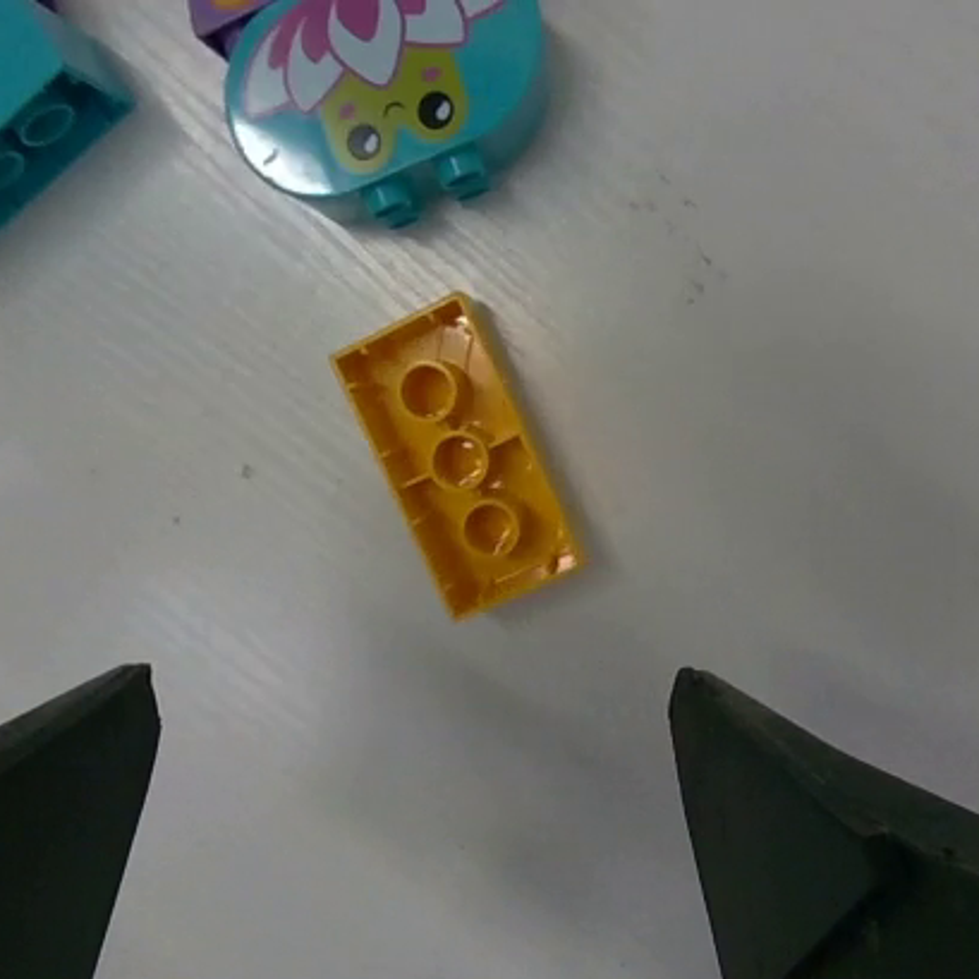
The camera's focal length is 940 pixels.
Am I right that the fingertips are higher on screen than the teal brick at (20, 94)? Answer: no
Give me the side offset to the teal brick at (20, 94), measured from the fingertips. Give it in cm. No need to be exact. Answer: 8 to the left
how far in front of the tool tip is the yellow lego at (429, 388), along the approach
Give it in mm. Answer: 77
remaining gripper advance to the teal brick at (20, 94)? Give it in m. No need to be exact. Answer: 0.11
